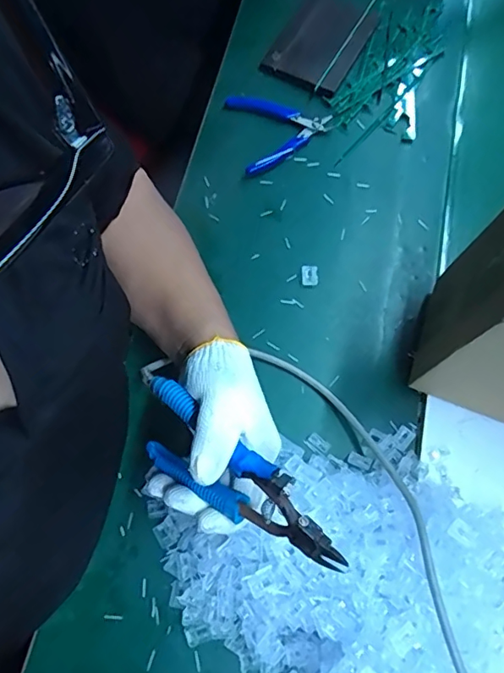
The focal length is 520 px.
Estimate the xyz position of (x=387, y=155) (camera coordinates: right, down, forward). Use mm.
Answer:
(160, -213, 621)

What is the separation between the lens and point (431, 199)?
1.970 ft

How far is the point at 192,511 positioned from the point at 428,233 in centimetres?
38.8

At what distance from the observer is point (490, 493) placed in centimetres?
47.2

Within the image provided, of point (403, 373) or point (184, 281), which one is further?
point (403, 373)

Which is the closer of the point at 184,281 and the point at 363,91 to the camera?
the point at 184,281

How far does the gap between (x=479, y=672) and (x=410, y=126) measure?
555mm

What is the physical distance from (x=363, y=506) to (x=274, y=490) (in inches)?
4.93

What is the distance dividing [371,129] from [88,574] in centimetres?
56.0

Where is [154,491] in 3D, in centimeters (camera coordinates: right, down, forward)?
(-7.8, 12.4, 41.1)

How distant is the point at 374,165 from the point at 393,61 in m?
0.14

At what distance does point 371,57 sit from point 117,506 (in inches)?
23.25

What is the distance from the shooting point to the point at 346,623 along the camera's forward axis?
38.4 cm

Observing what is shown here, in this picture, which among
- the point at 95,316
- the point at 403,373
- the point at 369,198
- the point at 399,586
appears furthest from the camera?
the point at 369,198

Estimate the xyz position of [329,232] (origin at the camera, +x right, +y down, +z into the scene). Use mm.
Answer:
(84, -113, 570)

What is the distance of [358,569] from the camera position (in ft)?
1.32

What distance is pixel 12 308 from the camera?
0.27 meters

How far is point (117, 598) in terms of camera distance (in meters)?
0.43

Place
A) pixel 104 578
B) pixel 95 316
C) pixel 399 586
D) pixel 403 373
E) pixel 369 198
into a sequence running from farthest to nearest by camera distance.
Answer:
pixel 369 198 > pixel 403 373 > pixel 104 578 > pixel 399 586 > pixel 95 316

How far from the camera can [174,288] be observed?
1.501ft

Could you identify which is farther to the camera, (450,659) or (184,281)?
(184,281)

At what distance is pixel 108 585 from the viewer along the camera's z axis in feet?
1.44

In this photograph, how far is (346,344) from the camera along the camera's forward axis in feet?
1.74
